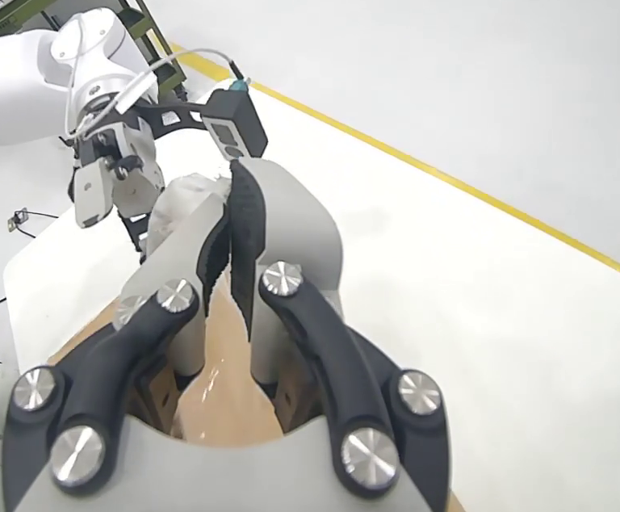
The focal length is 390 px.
Find the distance between the surface at 292,10 and the camera.
A: 85 cm B: 130 cm C: 306 cm D: 200 cm
-> D: 200 cm
depth from camera for the surface at 49,317
A: 56 cm B: 112 cm C: 28 cm
-> A: 56 cm
Is the surface at 87,321 less than 100 cm from the camera?
A: No B: Yes
-> B: Yes
